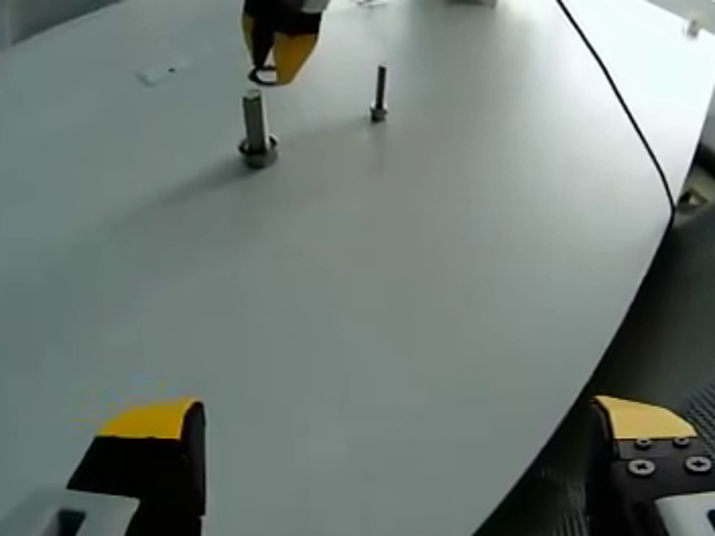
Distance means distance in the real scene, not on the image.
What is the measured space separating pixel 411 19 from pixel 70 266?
0.670 m

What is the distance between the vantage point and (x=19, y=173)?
1.156 feet

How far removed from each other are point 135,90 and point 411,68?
363mm

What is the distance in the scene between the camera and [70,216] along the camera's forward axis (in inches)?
12.33

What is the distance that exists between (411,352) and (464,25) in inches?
25.79

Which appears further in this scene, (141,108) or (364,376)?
(141,108)

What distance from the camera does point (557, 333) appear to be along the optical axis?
0.845 feet

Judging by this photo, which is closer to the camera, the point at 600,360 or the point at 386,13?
the point at 600,360

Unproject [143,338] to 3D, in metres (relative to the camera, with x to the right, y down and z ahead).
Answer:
(-0.135, 0.047, 0.247)

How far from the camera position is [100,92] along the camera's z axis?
0.466 metres

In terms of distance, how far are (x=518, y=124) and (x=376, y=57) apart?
0.225 metres

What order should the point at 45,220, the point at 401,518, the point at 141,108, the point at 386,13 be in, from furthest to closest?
the point at 386,13 → the point at 141,108 → the point at 45,220 → the point at 401,518

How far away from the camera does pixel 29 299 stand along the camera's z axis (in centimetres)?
25.5

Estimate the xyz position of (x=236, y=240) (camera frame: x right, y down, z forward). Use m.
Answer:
(-0.088, -0.019, 0.304)

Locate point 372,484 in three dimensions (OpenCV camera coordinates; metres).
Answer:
(0.006, 0.110, 0.199)

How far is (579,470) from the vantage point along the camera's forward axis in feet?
0.645

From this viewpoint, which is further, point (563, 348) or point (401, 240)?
point (401, 240)

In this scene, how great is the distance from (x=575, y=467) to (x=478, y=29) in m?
0.704

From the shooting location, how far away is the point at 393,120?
41.9 cm

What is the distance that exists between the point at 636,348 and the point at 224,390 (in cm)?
26.8

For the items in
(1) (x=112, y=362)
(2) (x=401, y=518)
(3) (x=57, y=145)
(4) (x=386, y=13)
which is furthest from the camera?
(4) (x=386, y=13)

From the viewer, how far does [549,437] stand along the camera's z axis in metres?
0.212

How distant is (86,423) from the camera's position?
20.5cm
